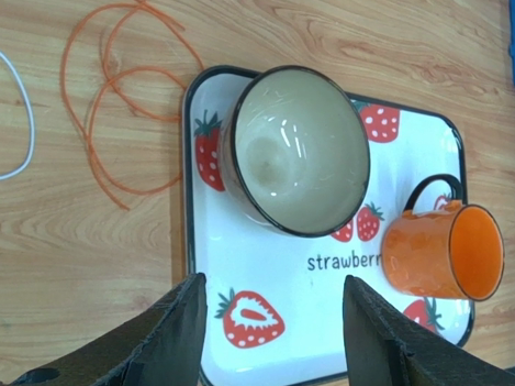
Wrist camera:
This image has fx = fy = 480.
Would a sideways shift to the camera's left take the gripper toward or away from the orange mug at column 444, row 244?

away from

If this photo were flipped horizontally, which side would the orange mug at column 444, row 244 be on, left or right?

left

